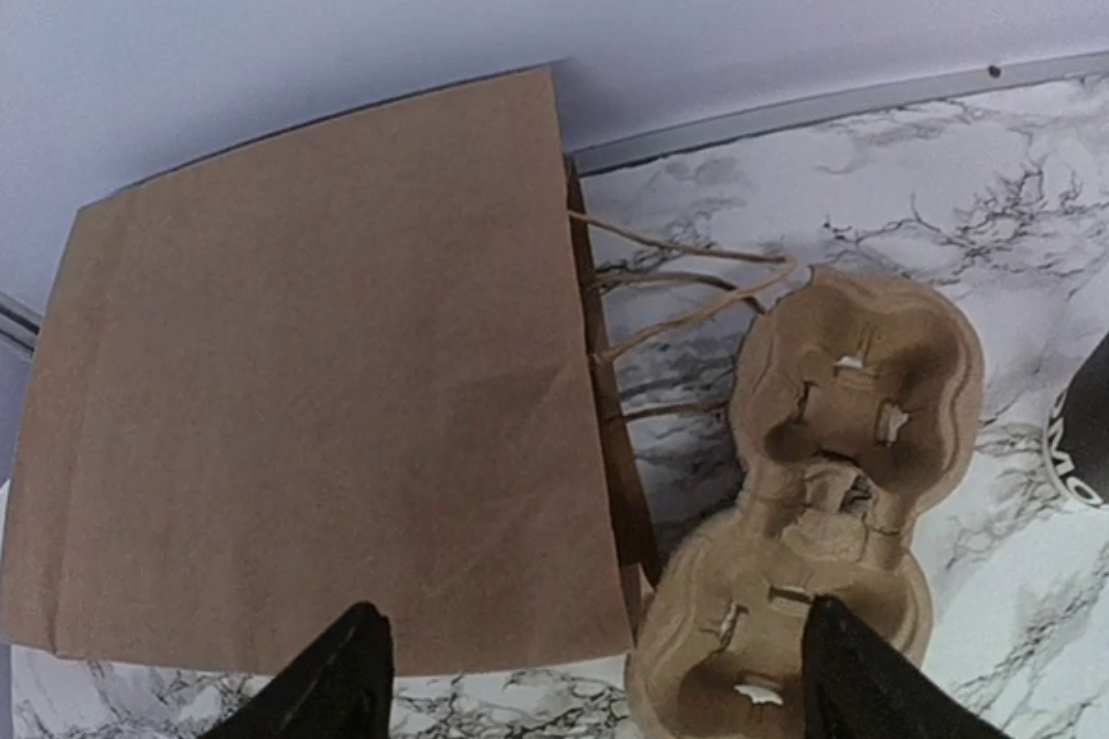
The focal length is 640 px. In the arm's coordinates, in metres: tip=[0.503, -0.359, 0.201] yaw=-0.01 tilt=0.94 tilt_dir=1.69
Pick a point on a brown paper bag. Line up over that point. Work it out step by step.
Brown paper bag: pixel (311, 397)
Where the gripper would land: (645, 630)
Offset right in the picture ≈ -0.114 m
Offset up in the picture ≈ 0.075 m
Picture right, in the arm's axes = (cos(yaw), sin(yaw)) = (cos(-0.01), sin(-0.01)) = (1.000, -0.010)
Picture up, in the arm's axes = (-sin(yaw), cos(yaw)) = (0.010, 1.000)
Move = offset right * picture right + offset up * picture up = -0.114 * (1.000, -0.010) + 0.075 * (0.010, 1.000) = (-0.113, 0.076) m
Target = tip + move = (0.503, -0.359) + (-0.113, 0.076) = (0.390, -0.283) m
Length of the move = sqrt((-0.113)^2 + 0.076^2) = 0.136 m
Lined up to begin with (within 0.02 m)? 0.136 >= 0.02, so no
